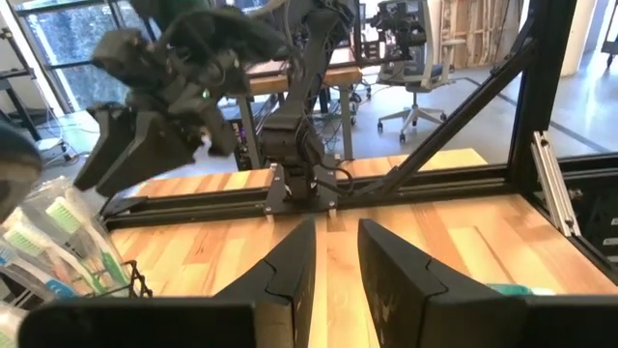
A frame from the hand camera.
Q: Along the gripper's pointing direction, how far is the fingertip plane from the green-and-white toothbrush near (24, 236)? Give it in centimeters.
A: Approximately 12.2 centimetres
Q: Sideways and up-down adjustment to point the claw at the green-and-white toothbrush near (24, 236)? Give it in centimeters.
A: 24.3 centimetres to the left, 7.5 centimetres down
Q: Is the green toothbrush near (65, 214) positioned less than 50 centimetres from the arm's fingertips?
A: Yes
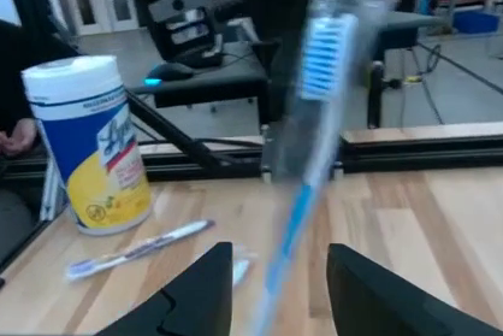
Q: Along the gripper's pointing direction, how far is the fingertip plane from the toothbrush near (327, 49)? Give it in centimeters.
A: Approximately 5.3 centimetres
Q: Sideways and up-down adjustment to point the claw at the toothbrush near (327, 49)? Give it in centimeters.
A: 2.0 centimetres to the right, 5.4 centimetres up
